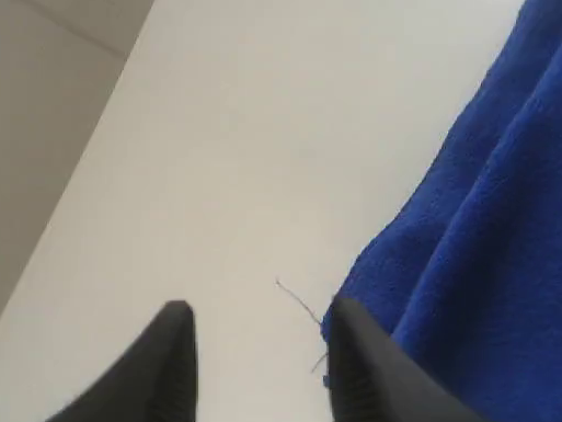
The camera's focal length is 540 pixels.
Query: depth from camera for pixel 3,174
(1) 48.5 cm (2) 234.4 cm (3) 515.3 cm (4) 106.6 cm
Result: 1
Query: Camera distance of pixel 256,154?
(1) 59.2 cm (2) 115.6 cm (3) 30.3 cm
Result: 3
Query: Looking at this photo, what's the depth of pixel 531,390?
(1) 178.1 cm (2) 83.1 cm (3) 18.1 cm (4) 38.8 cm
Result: 3
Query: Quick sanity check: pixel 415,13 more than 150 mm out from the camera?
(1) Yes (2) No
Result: 1
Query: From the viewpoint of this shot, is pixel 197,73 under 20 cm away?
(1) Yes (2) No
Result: 2
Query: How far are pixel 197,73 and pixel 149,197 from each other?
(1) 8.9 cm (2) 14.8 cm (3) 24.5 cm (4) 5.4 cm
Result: 1
